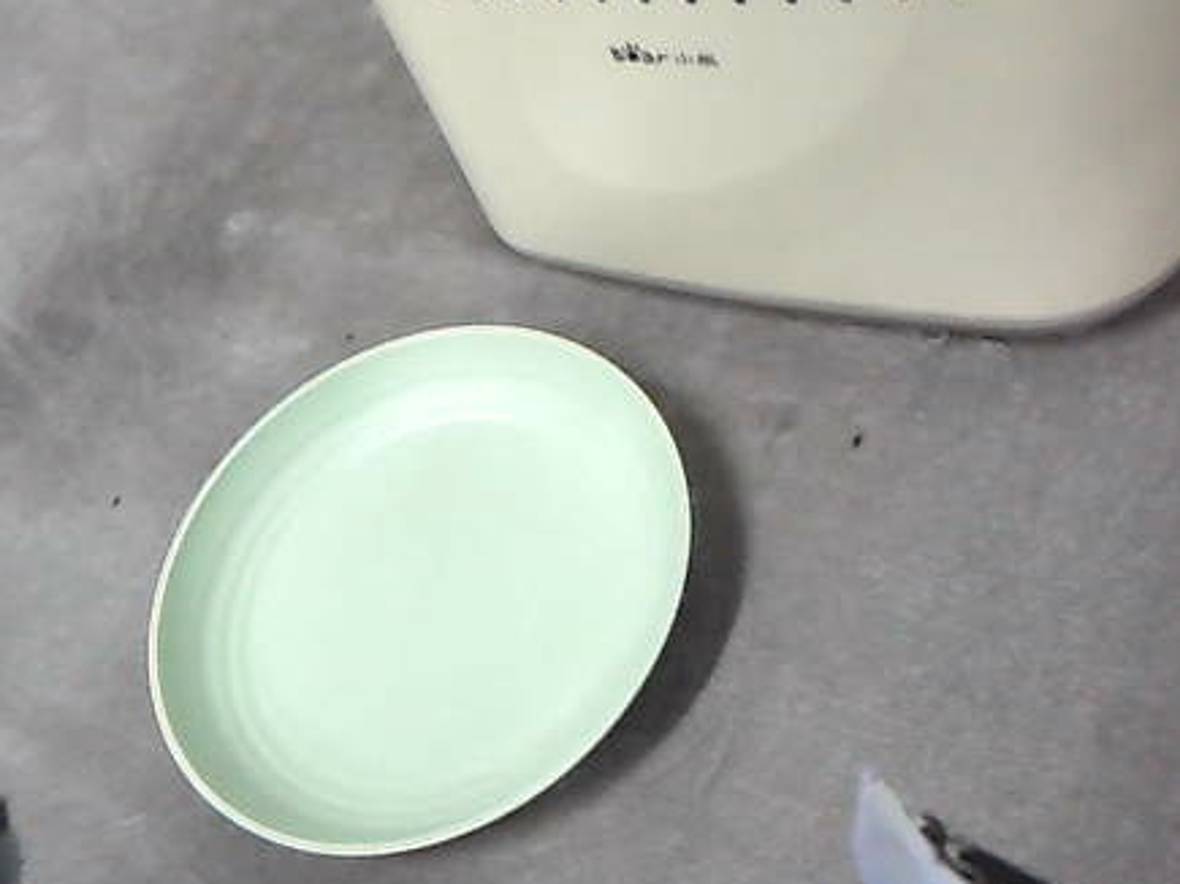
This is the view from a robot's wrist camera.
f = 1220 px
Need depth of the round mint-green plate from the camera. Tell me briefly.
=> The depth at the round mint-green plate is 426 millimeters.
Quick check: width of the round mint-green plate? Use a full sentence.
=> The breadth of the round mint-green plate is about 197 millimeters.
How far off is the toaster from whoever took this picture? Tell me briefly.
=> The toaster lies at roughly 313 millimeters from the camera.
